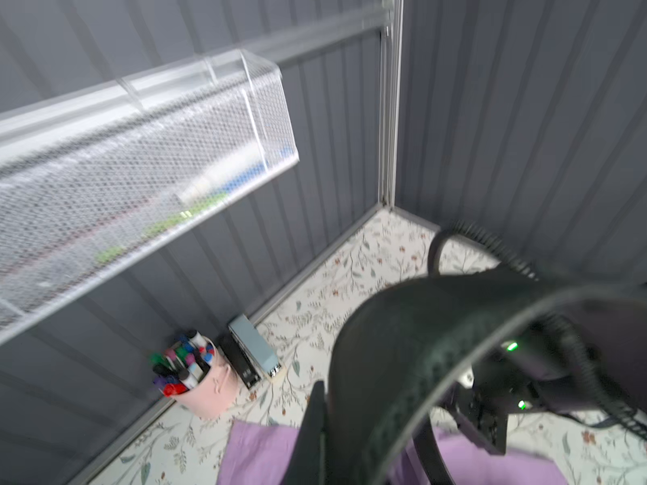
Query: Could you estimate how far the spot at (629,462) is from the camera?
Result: Somewhere near 37.7 centimetres.
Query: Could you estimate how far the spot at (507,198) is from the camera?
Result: Somewhere near 62.2 centimetres.
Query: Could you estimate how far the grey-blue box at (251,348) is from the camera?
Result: Somewhere near 51.8 centimetres.
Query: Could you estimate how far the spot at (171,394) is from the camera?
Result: Somewhere near 40.9 centimetres.
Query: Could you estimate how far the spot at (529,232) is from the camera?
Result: Somewhere near 62.7 centimetres.
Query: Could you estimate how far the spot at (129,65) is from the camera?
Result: Somewhere near 32.5 centimetres.
